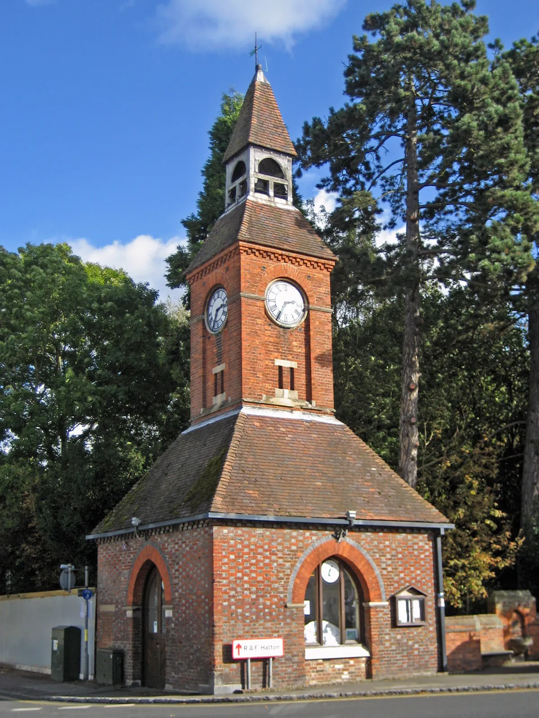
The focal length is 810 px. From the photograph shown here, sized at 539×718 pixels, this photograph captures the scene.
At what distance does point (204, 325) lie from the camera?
23531 millimetres

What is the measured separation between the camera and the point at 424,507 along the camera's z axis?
20156 millimetres

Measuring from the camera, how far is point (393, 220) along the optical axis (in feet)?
94.8

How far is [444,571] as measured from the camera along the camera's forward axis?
2384 cm

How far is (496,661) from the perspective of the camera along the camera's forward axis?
66.8 ft

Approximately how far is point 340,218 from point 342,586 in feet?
44.7

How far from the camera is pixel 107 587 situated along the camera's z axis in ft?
69.8

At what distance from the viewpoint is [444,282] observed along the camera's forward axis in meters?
26.6

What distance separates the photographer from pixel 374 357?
31.3 m

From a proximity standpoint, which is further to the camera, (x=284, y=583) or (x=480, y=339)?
(x=480, y=339)

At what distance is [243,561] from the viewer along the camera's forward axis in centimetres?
1727

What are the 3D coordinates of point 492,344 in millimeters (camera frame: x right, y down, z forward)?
(8592, -562, 31062)

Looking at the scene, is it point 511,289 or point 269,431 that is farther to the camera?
point 511,289

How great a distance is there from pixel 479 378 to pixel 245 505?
16.4m

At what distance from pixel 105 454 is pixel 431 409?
38.5ft

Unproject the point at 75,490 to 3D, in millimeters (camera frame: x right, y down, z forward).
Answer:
(-6577, 4458, 27359)

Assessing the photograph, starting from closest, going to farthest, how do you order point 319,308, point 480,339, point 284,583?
point 284,583, point 319,308, point 480,339

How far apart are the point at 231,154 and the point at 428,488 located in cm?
1250

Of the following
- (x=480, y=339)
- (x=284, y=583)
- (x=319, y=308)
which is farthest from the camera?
(x=480, y=339)

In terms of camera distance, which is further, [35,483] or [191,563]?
[35,483]

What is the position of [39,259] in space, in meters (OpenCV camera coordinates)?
(-10.78, -4.69, 37.84)

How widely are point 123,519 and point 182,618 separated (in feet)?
13.4

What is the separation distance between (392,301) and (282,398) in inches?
484
